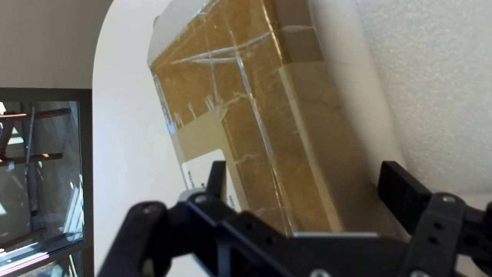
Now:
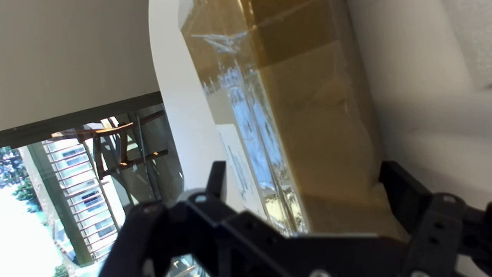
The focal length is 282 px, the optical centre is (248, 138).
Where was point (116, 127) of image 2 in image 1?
[1, 114]
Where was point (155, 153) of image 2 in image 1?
[45, 154]
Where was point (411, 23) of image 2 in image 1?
[374, 129]
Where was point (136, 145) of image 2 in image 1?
[21, 140]
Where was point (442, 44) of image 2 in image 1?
[395, 154]
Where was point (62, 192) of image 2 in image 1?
out of view
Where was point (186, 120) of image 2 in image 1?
[117, 143]
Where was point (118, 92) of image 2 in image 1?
[20, 77]
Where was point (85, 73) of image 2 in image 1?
out of view
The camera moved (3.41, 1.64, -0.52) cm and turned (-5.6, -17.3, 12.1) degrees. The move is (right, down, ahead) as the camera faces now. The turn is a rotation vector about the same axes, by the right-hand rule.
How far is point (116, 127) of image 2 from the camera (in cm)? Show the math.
Match in image 1: (1, 114)
Lens distortion: small
Corrected for the turn = (1, 114) rotated by (5.6, 17.3, -12.1) degrees = (120, 128)
Shift in x = 120 - 116 = 4 px, too small to triangulate
Estimated depth: about 310.8 cm
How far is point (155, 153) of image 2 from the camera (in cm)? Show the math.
Match in image 1: (45, 154)
Lens distortion: small
Corrected for the turn = (45, 154) rotated by (5.6, 17.3, -12.1) degrees = (158, 154)
Shift in x = 158 - 155 = 3 px, too small to triangulate
Estimated depth: about 359.0 cm
